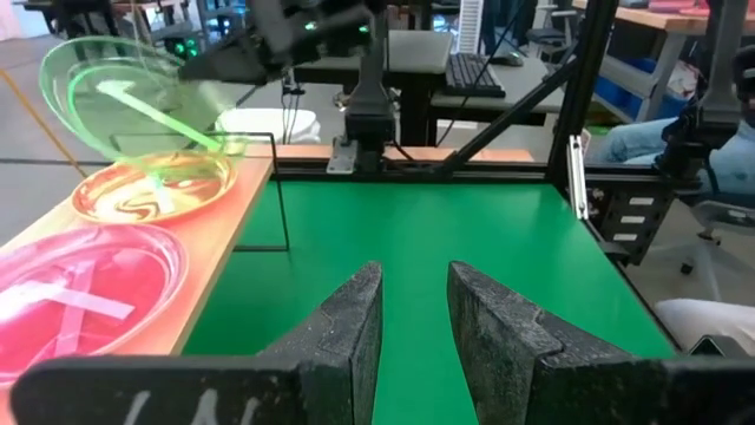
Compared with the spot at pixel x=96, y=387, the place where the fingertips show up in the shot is higher.
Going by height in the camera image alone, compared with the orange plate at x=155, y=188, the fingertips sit lower.
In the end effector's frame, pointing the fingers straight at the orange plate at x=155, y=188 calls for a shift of 24.9 cm to the left and 5.3 cm down.
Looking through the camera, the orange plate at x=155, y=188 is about 40.0 cm away.
